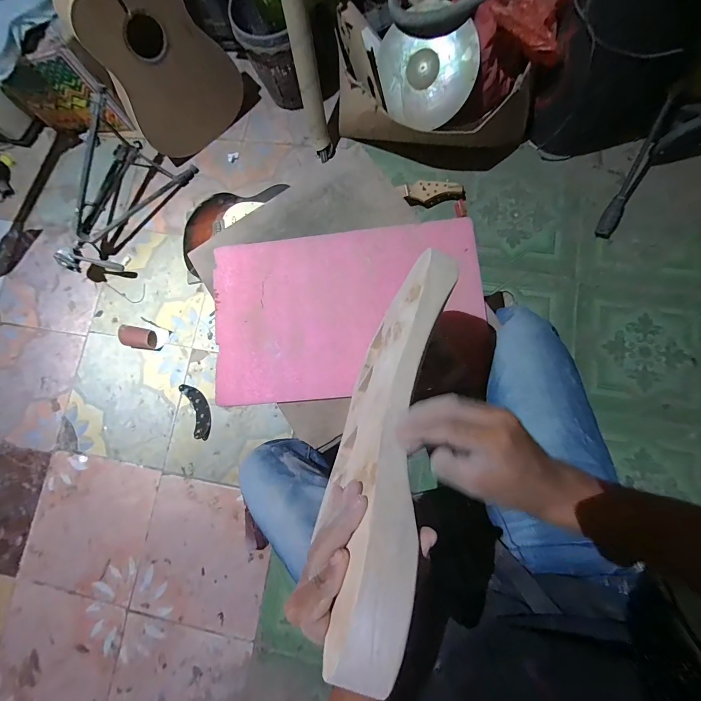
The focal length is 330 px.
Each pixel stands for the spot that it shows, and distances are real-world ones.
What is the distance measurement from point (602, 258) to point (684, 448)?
0.586 meters

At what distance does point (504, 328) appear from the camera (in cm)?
55.9

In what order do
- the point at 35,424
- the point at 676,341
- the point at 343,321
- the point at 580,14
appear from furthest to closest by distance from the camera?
the point at 35,424
the point at 676,341
the point at 580,14
the point at 343,321

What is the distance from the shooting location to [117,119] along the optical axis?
117.9cm

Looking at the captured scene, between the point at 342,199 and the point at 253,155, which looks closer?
the point at 342,199

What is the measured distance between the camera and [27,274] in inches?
46.98

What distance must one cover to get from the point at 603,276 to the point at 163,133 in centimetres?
149.1

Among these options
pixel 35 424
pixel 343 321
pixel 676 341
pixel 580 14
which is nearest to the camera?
pixel 343 321

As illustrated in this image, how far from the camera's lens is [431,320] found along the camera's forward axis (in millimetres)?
347

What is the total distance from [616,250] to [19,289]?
2019mm

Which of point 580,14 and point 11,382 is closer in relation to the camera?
point 580,14

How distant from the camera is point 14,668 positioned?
100.8 cm

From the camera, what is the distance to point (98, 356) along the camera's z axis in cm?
112.8

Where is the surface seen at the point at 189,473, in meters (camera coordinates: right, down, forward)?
(-0.503, 0.385, 1.039)

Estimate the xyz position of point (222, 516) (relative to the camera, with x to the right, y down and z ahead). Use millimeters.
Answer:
(-391, 506, 1013)

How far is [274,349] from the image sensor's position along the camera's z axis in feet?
2.197

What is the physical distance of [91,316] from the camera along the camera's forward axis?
116.3 centimetres

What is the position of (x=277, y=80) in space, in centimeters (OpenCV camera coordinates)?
(-24.2, -89.0, 109.7)

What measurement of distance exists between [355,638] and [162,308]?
1193 mm

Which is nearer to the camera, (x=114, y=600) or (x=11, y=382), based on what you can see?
(x=114, y=600)

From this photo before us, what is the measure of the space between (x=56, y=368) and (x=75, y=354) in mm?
75

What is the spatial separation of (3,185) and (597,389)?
2.184m

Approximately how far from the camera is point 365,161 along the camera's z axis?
0.700 meters
